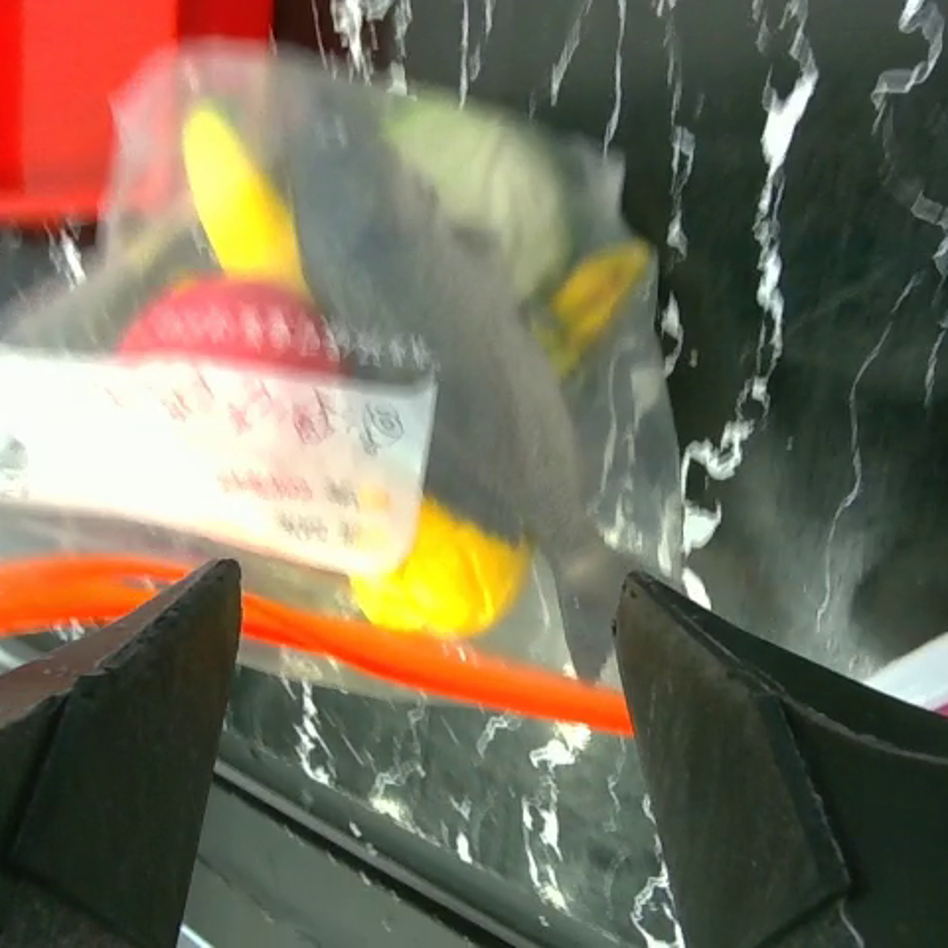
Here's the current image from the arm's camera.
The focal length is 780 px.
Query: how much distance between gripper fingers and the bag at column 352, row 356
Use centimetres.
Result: Approximately 8.9cm
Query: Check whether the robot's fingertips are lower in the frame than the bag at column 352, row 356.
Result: Yes
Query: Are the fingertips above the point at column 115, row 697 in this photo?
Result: Yes
